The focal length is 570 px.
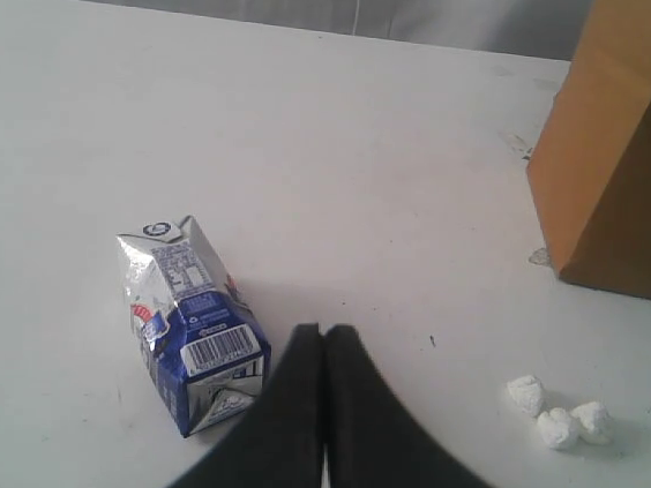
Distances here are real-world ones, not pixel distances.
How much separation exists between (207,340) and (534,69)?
1.993ft

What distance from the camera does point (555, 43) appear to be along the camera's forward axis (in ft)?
2.545

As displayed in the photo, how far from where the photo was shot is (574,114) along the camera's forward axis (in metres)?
0.407

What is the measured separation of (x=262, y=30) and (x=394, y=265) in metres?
0.426

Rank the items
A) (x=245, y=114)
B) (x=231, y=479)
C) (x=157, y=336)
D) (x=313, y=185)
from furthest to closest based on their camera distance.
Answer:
(x=245, y=114) → (x=313, y=185) → (x=157, y=336) → (x=231, y=479)

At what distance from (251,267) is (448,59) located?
0.455m

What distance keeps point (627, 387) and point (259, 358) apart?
212 mm

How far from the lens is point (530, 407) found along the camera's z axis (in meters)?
0.300

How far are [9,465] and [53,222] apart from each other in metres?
0.166

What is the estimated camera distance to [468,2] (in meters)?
0.752

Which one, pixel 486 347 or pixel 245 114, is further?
pixel 245 114

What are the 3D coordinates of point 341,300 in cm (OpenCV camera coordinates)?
(0.9, 3.4, 34.5)

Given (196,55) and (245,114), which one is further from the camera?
(196,55)

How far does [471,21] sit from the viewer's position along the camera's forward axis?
2.513 feet

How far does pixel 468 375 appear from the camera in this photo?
1.036ft

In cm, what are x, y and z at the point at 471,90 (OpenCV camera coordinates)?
(16.2, -17.0, 62.5)

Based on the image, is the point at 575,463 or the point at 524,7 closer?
the point at 575,463

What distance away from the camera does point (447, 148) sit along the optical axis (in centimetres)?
51.3

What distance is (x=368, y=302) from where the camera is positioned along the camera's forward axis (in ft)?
1.140

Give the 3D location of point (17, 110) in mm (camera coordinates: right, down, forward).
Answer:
(-252, -110, 461)

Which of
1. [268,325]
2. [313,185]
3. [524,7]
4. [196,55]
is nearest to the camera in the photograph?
[268,325]

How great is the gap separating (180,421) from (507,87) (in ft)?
1.775

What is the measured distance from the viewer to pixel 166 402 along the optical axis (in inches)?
10.28
